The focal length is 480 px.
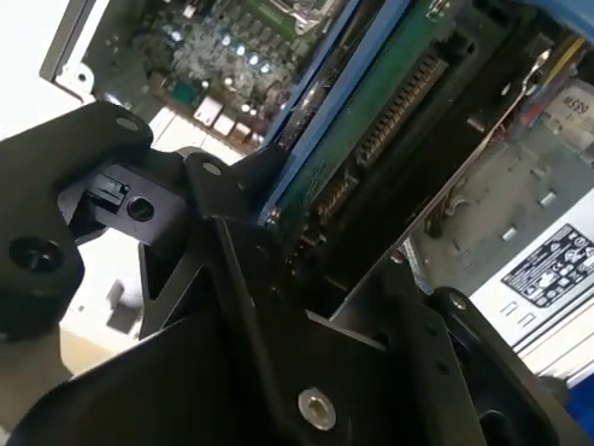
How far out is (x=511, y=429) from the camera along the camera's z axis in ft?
0.310

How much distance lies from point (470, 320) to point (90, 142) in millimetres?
92

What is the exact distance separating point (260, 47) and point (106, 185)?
351 mm

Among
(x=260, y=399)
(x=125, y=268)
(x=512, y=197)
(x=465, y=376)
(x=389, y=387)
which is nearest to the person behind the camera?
(x=260, y=399)

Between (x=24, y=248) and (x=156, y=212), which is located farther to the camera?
(x=156, y=212)

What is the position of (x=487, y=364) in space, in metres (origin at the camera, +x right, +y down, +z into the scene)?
(0.041, 0.030, 0.104)

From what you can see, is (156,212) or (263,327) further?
(156,212)

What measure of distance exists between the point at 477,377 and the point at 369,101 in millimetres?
65

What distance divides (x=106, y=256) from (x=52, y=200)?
1.745 feet

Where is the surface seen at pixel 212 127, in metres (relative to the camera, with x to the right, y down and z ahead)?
(-0.077, -0.087, 0.427)

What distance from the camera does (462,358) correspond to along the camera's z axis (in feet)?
0.354

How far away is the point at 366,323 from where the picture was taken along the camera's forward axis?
10.6 centimetres

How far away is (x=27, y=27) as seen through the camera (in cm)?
43.4

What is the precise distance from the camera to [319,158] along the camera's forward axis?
0.384ft

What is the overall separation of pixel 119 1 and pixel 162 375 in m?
0.318

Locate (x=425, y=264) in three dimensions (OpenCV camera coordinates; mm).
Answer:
(120, 38, 444)

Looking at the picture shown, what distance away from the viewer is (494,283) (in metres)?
0.365

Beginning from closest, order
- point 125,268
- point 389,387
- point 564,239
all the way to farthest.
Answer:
point 389,387, point 564,239, point 125,268

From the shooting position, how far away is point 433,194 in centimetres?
10.1

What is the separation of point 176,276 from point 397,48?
0.068 m

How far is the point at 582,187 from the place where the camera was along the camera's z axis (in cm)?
33.2

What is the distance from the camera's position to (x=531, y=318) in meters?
0.383

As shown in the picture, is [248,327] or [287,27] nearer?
[248,327]
